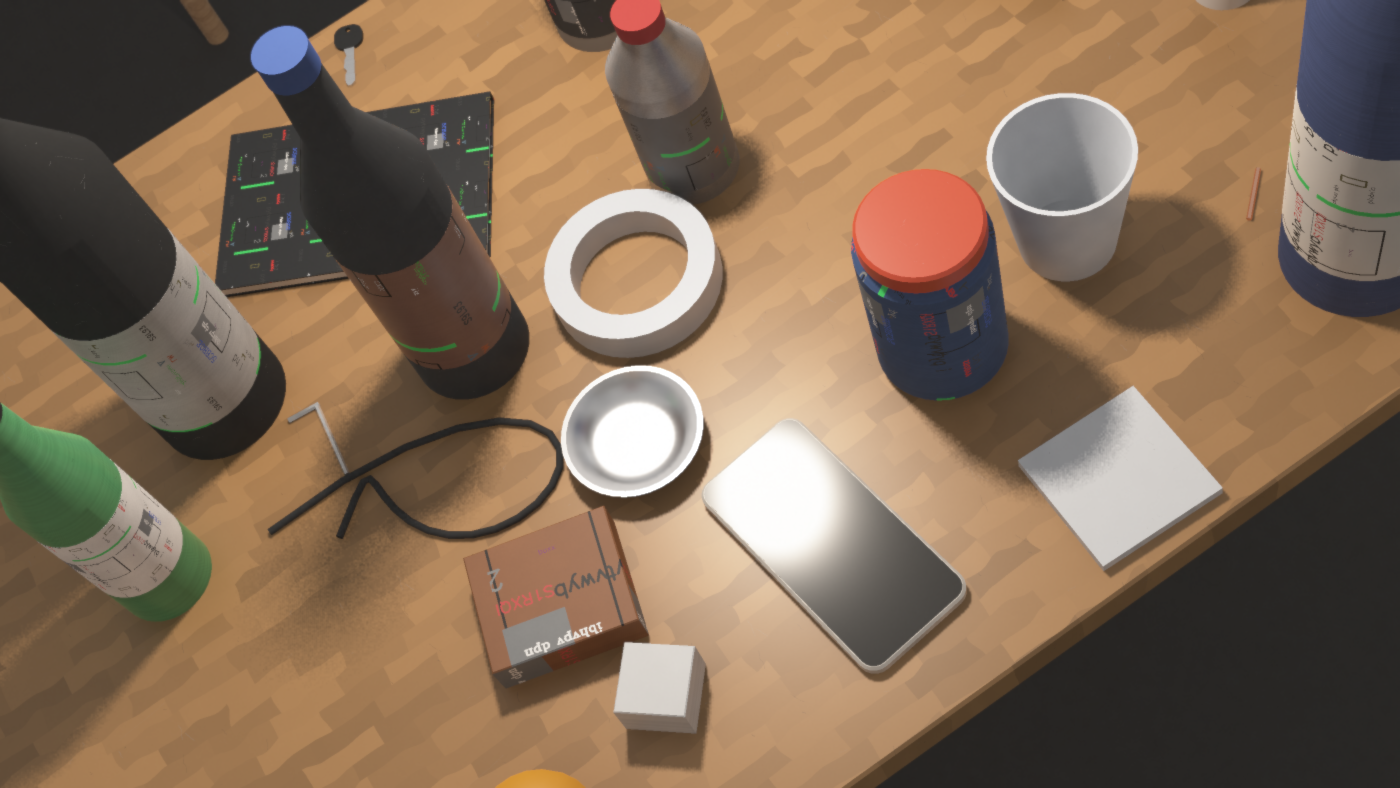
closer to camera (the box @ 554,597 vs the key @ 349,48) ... the box
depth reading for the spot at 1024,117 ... 41.5 inches
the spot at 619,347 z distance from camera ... 44.2 inches
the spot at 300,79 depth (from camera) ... 35.6 inches
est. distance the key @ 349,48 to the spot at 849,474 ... 20.1 inches
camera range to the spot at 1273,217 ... 42.7 inches
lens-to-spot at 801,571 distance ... 40.6 inches
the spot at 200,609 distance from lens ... 43.8 inches
